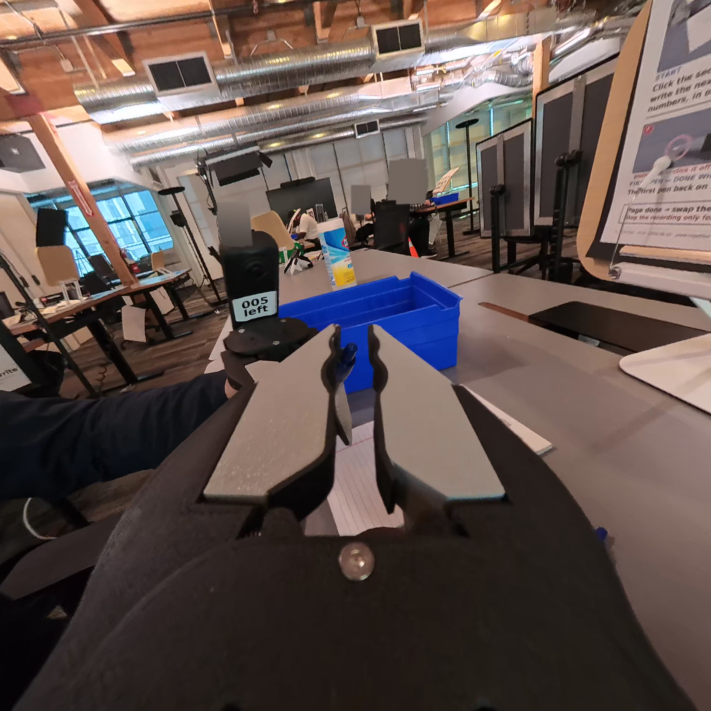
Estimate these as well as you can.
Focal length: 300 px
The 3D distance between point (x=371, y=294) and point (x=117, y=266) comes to 510.1 cm.
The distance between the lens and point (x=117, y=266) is 420.7 cm.
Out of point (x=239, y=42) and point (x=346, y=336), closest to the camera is point (x=346, y=336).
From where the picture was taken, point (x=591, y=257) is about 32.4 cm away.
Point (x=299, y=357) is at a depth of 10.8 cm.
